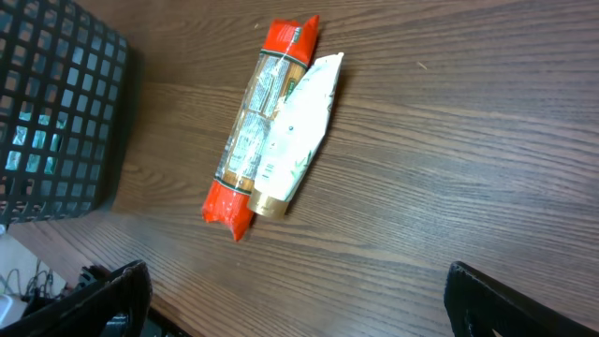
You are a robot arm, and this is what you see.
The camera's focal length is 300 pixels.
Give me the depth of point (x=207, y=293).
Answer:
Approximately 0.434 m.
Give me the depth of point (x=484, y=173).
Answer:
Approximately 0.298 m.
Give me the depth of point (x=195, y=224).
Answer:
Approximately 0.468 m.
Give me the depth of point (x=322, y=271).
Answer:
Approximately 0.359 m.
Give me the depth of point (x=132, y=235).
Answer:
Approximately 0.536 m.
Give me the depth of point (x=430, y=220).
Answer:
Approximately 0.313 m.
